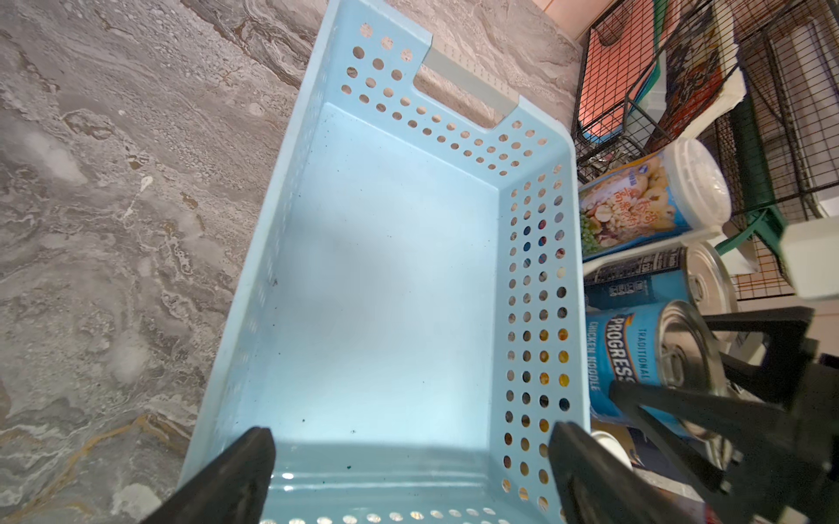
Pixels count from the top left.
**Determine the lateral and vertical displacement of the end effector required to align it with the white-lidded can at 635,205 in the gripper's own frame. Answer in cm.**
It's 16.5 cm to the right and 2.8 cm up in the gripper's frame.

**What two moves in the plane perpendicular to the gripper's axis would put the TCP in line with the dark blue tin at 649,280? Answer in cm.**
In the end effector's frame, pointing the fingers straight at the dark blue tin at 649,280 calls for a shift of 19.6 cm to the right and 3.2 cm down.

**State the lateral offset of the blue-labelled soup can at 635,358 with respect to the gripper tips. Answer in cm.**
It's 14.2 cm to the right.

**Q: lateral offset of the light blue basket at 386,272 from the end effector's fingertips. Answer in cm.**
Around 2.1 cm to the left.

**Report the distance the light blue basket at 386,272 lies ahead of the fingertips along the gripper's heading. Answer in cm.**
Something like 14.1 cm.

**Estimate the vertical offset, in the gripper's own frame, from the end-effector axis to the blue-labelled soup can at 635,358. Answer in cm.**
It's 4.6 cm down in the gripper's frame.

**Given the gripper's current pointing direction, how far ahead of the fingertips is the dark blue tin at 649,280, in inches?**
5.9 in ahead.

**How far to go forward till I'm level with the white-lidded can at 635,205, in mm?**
Close to 151 mm.

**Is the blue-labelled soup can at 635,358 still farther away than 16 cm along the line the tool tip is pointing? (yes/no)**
no

